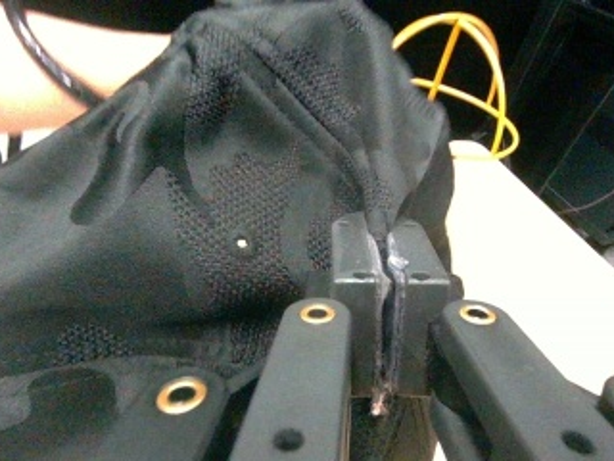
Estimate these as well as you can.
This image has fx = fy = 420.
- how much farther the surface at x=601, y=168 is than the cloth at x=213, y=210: 1.30 m.
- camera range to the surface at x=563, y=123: 1.40 m.
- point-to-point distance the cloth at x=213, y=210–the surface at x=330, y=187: 0.04 m.
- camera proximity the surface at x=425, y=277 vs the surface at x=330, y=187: The surface at x=425, y=277.
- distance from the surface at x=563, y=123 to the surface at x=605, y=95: 0.16 m.
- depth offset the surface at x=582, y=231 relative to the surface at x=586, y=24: 0.42 m.
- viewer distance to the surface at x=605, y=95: 1.26 m.
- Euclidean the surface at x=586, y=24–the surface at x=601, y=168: 0.51 m.
